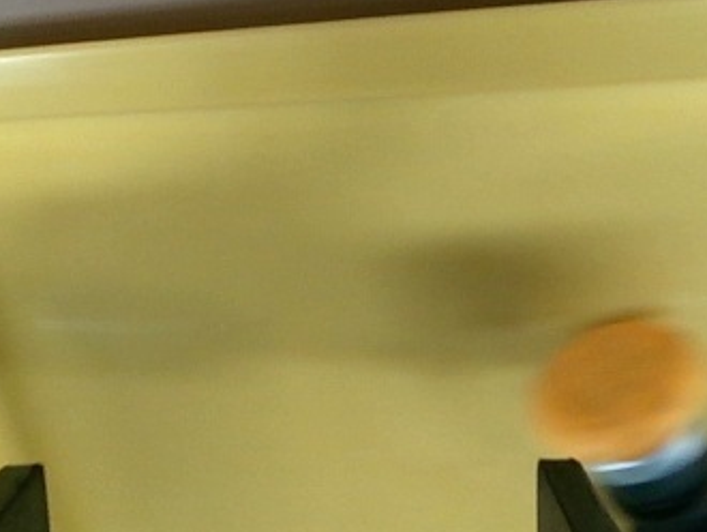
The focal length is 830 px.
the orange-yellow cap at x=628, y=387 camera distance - 184 mm
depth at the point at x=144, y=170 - 200 mm
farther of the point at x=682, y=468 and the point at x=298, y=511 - the point at x=298, y=511
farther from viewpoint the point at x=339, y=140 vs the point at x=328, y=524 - the point at x=328, y=524
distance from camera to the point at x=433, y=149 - 183 mm
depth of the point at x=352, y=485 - 241 mm
